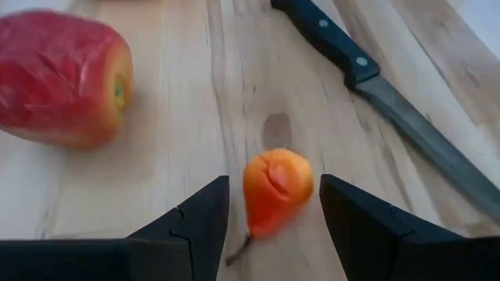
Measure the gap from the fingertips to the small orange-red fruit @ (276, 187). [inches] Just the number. 0.3
